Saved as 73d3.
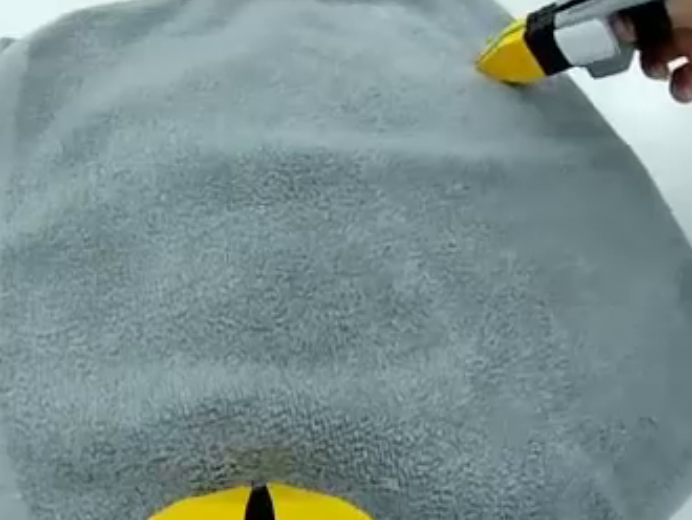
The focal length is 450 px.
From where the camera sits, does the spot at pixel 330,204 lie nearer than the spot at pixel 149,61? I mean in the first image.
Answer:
yes
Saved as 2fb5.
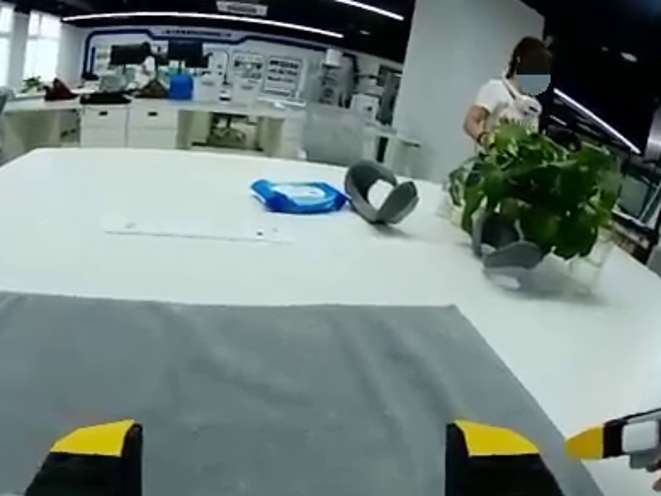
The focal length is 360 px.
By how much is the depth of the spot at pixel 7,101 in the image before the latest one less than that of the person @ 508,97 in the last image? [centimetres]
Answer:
117.2 centimetres
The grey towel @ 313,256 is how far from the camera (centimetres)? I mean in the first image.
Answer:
15.3 centimetres
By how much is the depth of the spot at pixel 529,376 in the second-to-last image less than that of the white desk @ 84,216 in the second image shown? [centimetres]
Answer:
34.0 centimetres
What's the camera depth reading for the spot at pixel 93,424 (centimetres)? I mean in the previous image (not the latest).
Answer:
11.0 centimetres
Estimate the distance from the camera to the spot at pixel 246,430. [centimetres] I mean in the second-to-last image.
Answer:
11.7 centimetres
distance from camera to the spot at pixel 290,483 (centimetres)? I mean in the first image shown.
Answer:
11.3 centimetres
